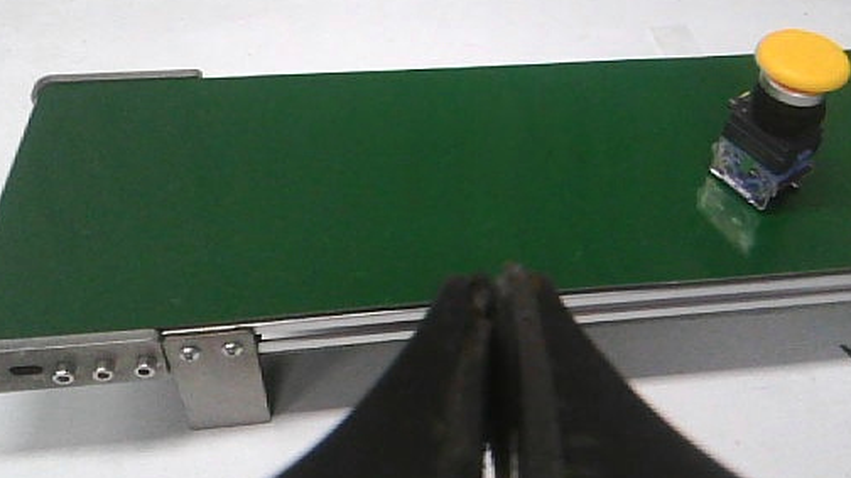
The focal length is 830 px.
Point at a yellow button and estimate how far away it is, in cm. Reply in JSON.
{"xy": [801, 59], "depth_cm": 34.9}
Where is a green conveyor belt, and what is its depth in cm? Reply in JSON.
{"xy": [171, 201], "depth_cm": 36.1}
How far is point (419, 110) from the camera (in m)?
0.42
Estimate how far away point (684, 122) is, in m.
0.43
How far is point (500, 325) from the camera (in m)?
0.10
